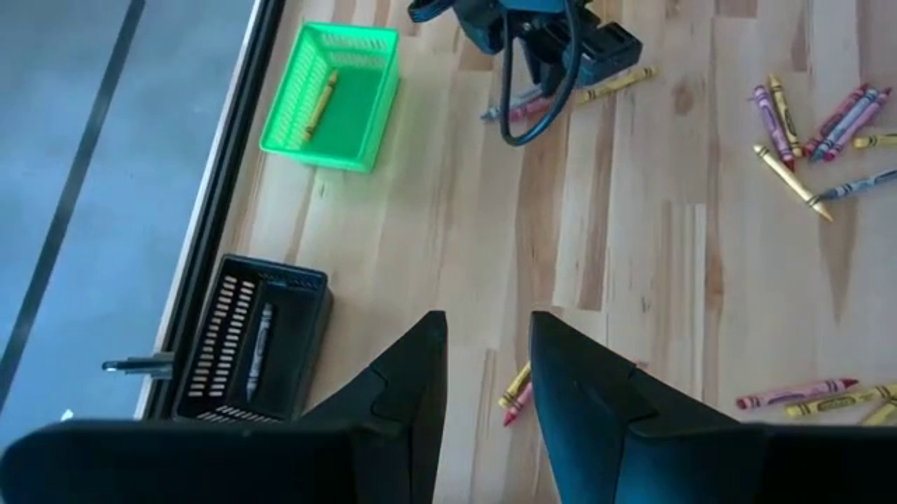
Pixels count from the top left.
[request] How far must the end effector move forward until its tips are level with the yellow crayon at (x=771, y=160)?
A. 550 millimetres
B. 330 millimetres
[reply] B
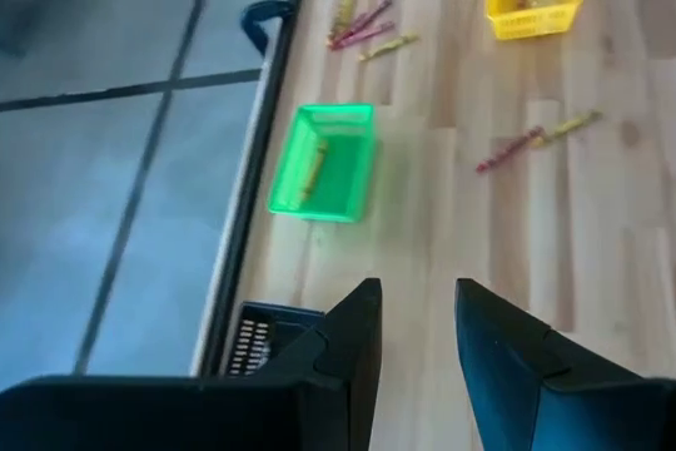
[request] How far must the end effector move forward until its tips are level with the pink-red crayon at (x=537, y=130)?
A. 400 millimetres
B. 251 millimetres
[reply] A
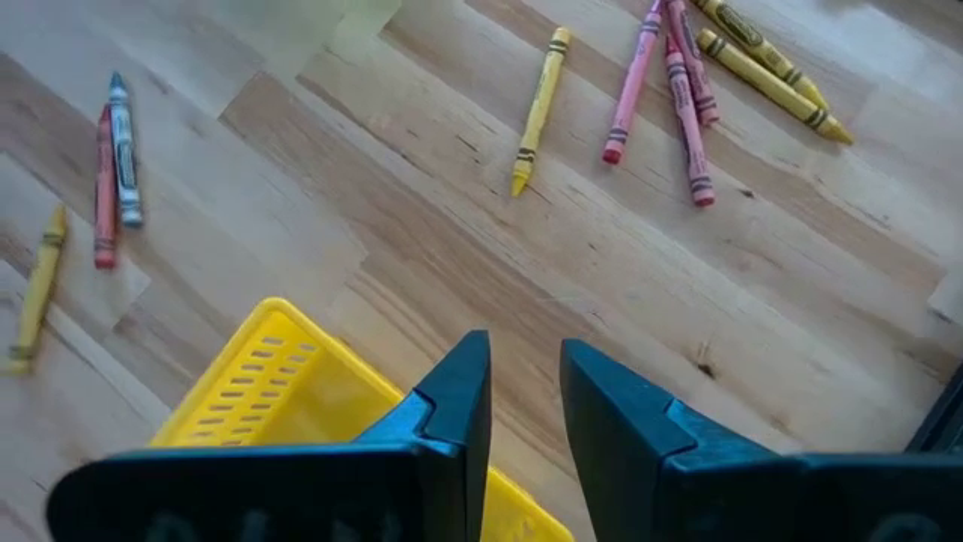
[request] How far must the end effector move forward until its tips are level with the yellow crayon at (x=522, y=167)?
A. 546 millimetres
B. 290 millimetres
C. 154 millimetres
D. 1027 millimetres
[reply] C
